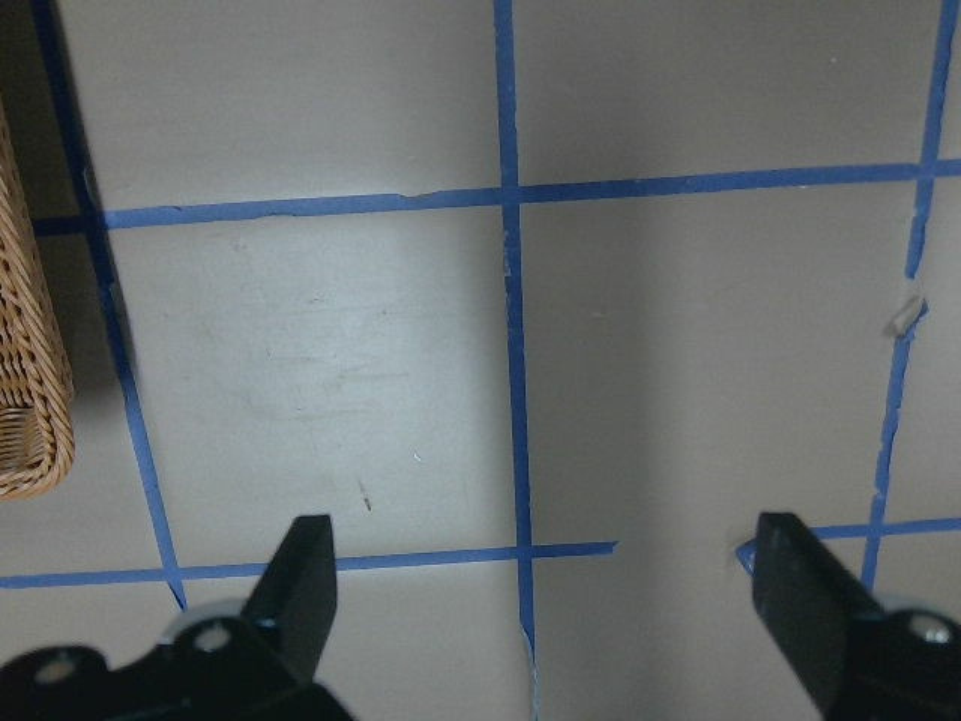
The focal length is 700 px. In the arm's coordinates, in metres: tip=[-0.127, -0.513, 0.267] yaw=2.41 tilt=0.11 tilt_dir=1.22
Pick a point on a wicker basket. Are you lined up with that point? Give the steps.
Wicker basket: at (35, 368)
Spot straight below the gripper: (503, 286)
Error right in the picture ≈ -0.239 m
Error up in the picture ≈ -0.023 m
Picture right, in the arm's axes = (cos(yaw), sin(yaw)) = (cos(2.41), sin(2.41)) = (-0.744, 0.668)
Picture up, in the arm's axes = (-sin(yaw), cos(yaw)) = (-0.668, -0.744)
Move = error right × picture right + error up × picture up = -0.239 × (-0.744, 0.668) + (-0.023) × (-0.668, -0.744) = (0.193, -0.143) m
Target = tip + move = (-0.127, -0.513) + (0.193, -0.143) = (0.066, -0.656) m
Distance to move = √(0.193² + (-0.143)²) = 0.240 m
Lined up (within 0.02 m)? 0.240 ≥ 0.02, so no
